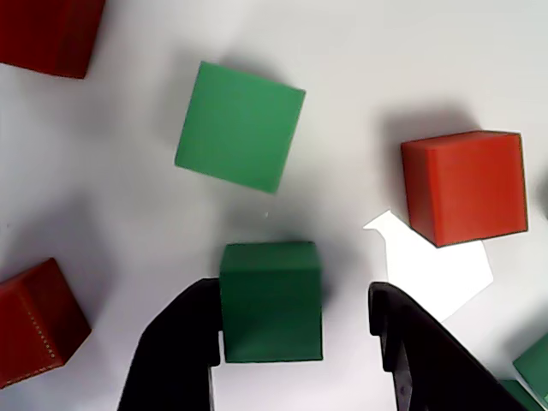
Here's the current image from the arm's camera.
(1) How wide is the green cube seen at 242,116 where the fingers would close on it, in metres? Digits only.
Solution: 0.021
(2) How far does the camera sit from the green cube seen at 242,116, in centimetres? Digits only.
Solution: 8.7
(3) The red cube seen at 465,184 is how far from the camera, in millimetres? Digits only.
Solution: 94
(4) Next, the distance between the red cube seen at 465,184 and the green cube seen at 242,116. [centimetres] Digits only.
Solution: 4.7
